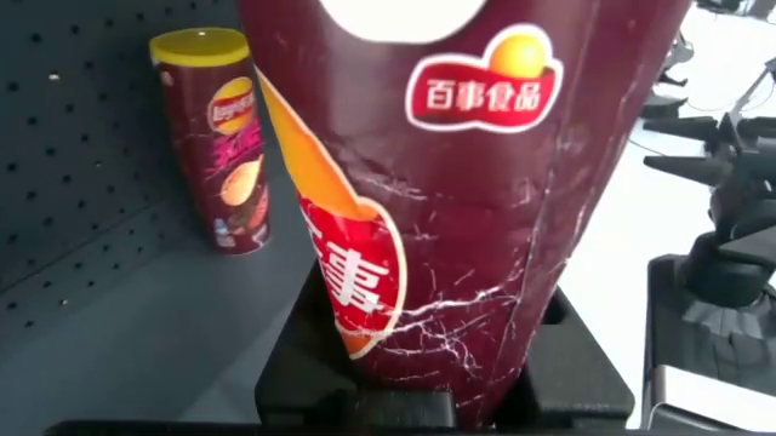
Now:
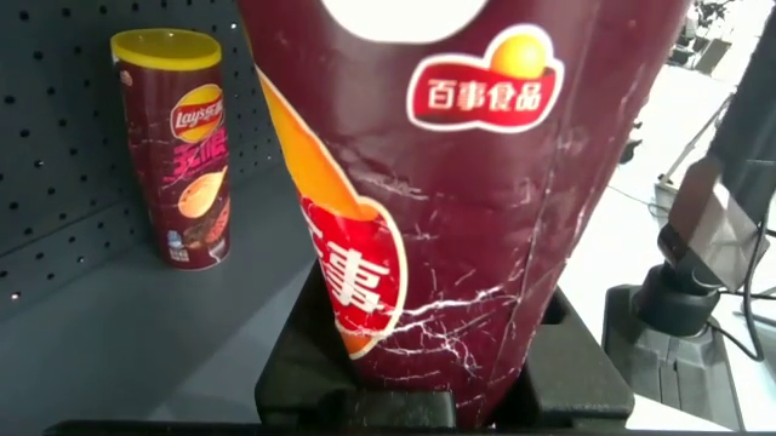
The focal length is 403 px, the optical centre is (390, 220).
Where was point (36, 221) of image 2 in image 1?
[101, 216]
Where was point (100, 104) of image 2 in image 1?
[144, 106]
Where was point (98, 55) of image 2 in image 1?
[140, 59]
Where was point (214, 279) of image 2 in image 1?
[257, 263]
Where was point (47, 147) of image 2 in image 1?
[104, 148]
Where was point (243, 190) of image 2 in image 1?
[279, 178]
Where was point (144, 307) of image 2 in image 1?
[199, 290]
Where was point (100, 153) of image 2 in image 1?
[148, 151]
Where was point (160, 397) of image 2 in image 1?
[220, 370]
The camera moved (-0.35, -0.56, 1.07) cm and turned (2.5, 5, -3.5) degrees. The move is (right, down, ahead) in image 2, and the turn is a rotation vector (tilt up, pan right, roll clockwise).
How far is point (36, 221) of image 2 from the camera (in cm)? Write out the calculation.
In image 1: (101, 216)
Lens distortion: small
Corrected for the turn = (101, 216) rotated by (-2.5, -5, 3.5) degrees = (45, 214)
Shift in x = 45 − 36 = 9 px, too small to triangulate
Depth ≈ 30.4 cm
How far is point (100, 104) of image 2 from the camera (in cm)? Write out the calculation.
In image 1: (144, 106)
Lens distortion: small
Corrected for the turn = (144, 106) rotated by (-2.5, -5, 3.5) degrees = (104, 102)
Shift in x = 104 − 100 = 4 px, too small to triangulate
Depth ≈ 31.3 cm
